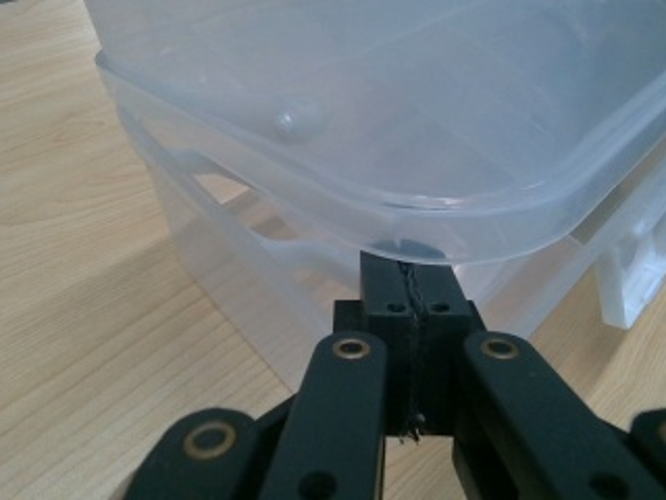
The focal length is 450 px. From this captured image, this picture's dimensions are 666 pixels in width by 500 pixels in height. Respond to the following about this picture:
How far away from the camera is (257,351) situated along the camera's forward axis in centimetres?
23.3

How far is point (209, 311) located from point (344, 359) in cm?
18.7

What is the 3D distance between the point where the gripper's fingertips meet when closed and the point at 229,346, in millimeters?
145

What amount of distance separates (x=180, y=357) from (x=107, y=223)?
0.100 meters

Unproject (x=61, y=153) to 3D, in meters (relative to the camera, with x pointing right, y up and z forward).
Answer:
(-0.178, 0.064, 0.302)

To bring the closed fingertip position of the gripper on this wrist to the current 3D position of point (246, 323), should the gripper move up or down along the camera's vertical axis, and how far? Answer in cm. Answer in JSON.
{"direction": "down", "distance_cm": 2.9}

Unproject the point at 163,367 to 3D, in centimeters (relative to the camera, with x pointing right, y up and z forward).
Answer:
(-8.3, -5.8, 22.4)

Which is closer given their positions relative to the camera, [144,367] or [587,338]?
[144,367]

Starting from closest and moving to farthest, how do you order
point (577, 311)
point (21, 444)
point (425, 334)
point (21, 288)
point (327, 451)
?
point (327, 451)
point (425, 334)
point (21, 444)
point (21, 288)
point (577, 311)

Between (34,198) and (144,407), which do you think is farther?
(34,198)

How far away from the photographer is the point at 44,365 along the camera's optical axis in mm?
220

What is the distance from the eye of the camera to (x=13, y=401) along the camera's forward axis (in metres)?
0.209

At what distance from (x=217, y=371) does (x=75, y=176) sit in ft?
0.541

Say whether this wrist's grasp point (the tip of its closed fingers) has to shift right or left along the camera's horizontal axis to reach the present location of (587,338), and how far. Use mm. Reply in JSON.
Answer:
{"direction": "right", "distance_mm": 136}

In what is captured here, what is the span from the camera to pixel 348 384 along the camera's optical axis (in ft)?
0.213

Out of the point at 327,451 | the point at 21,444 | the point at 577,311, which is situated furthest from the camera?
the point at 577,311

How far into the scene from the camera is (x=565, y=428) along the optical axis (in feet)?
0.176

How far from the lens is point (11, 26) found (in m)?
0.380

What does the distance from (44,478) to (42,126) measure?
0.762 ft

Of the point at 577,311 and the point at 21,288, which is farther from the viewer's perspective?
the point at 577,311

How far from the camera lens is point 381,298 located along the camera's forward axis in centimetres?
8.6

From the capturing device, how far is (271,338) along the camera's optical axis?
214 mm

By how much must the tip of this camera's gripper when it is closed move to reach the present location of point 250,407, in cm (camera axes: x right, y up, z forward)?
(-5.3, -6.7, 10.3)

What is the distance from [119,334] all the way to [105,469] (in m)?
0.064

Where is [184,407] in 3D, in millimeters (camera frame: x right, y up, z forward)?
(-70, -74, 214)

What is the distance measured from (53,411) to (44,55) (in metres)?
0.292

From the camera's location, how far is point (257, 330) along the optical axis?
222mm
